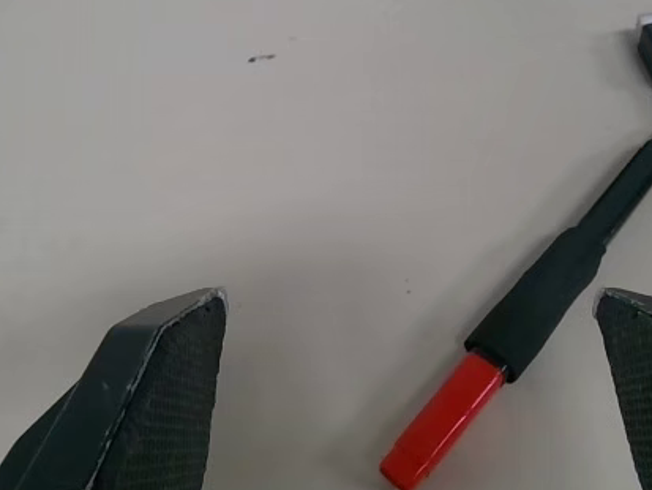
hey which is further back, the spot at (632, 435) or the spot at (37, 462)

The spot at (632, 435)

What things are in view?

Two gripper fingers, a black stick-like object with a red end, part of a dark object, a pale surface

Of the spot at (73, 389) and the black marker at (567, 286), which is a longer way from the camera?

The black marker at (567, 286)

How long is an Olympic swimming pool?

50 metres

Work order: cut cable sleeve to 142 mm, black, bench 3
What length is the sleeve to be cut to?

The sleeve is to be cut to 142 mm.

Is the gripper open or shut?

Open

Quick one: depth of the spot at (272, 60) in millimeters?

221 mm

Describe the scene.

A slim black object with a red end lies diagonally on a pale, lightly marked surface. Two dark gripper fingers with textured inner pads reach in from the lower left and right edges. A small part of another dark object shows at the upper right.

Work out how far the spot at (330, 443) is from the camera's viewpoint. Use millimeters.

133 mm

